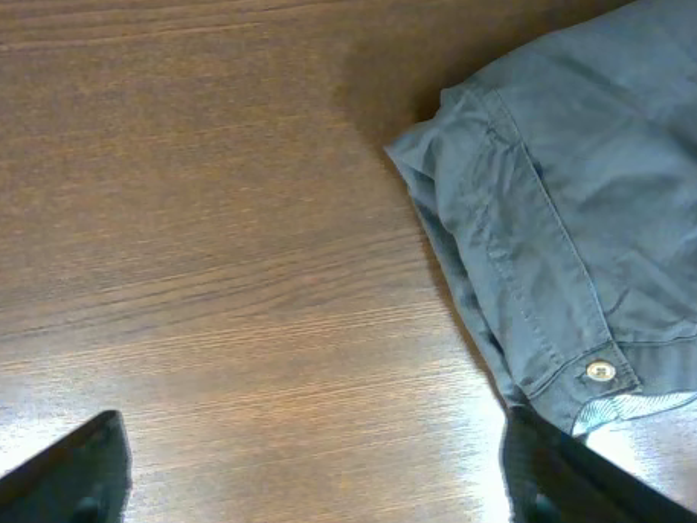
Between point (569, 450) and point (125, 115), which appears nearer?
point (569, 450)

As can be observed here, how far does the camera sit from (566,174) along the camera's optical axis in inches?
12.06

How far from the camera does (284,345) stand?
322 millimetres

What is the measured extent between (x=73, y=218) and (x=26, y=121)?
0.060 metres

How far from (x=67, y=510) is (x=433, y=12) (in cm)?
29.4

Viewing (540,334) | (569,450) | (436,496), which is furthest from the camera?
(436,496)

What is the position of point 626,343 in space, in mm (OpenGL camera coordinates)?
(177, -53, -326)

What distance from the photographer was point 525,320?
31.3 centimetres

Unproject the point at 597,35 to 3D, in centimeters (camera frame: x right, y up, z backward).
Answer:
(14.6, 13.3, -29.7)

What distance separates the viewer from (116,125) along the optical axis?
0.908 feet

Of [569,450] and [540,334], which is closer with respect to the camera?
[569,450]

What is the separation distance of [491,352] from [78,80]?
301mm

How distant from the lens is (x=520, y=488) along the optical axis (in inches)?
3.54

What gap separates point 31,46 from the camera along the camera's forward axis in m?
0.261

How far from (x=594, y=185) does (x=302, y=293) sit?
0.628 ft

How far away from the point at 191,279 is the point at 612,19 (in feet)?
0.973

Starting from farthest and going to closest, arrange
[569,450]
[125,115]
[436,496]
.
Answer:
1. [436,496]
2. [125,115]
3. [569,450]

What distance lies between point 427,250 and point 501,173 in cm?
6.4

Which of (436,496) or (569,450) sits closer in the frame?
(569,450)

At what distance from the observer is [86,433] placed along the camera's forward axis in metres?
0.079

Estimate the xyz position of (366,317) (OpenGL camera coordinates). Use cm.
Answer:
(1.1, -3.7, -32.5)

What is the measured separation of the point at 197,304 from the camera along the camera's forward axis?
0.308m

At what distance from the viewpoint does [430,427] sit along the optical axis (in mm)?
352
